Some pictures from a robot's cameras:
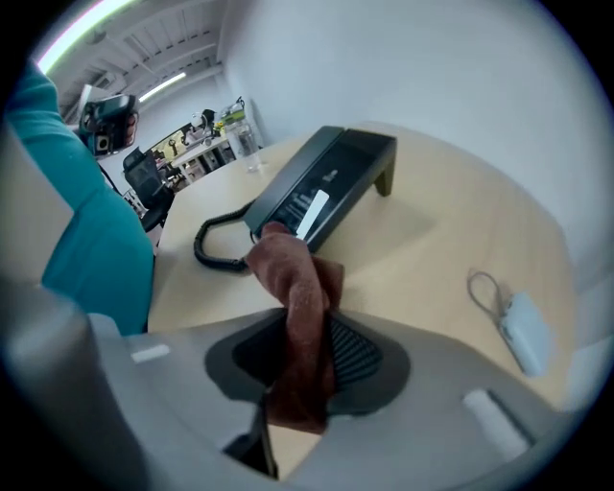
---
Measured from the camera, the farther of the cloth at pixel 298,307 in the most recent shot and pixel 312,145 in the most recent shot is pixel 312,145 in the most recent shot.
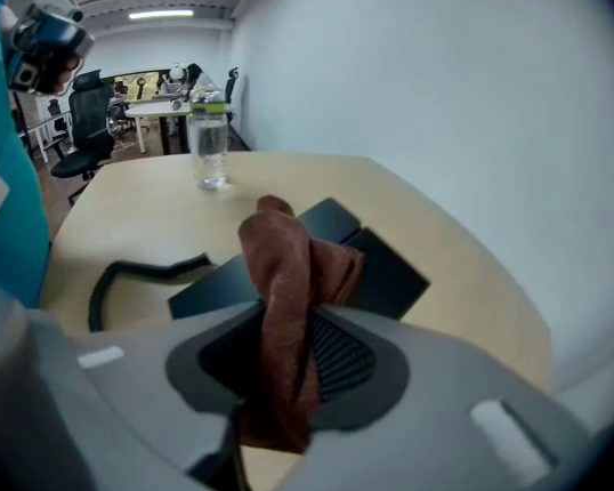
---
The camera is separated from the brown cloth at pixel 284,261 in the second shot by 0.097 metres.
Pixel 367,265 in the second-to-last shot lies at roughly 0.152 metres from the camera.
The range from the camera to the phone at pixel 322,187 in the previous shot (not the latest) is 0.155 metres.
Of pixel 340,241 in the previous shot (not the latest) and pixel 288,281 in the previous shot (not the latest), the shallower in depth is pixel 288,281 in the previous shot (not the latest).
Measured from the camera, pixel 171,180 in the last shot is 0.273 metres away.
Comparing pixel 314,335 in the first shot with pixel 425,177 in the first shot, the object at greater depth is pixel 425,177 in the first shot.
